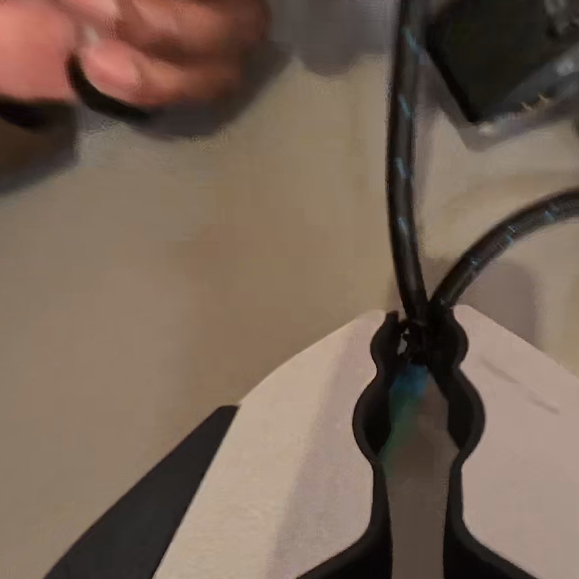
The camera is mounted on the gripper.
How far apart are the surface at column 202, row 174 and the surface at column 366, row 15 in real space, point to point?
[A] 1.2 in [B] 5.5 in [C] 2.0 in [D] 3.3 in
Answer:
[D]
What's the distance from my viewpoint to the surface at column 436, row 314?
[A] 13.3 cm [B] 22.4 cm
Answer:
[A]
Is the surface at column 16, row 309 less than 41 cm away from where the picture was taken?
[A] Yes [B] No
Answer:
[A]
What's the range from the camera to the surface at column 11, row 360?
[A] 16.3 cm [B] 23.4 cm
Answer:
[B]
